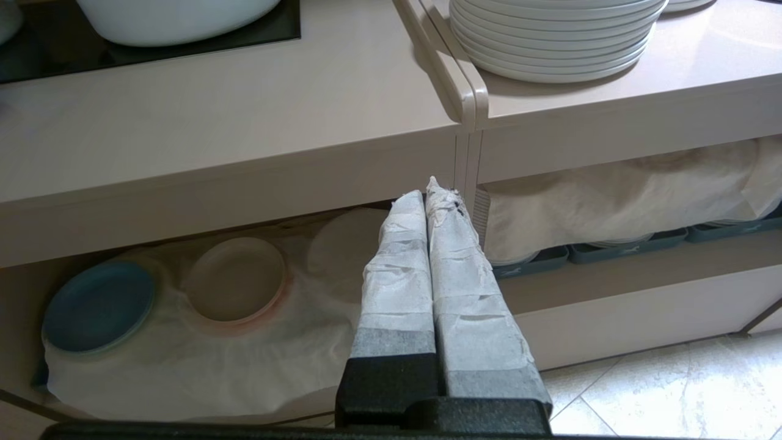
the beige-pink plate at [235, 278], width
Report lengths in cm.
Answer: 19.2 cm
Can you estimate how far the blue plate at [98, 306] is from the beige-pink plate at [235, 278], in cm?
Answer: 27.5 cm
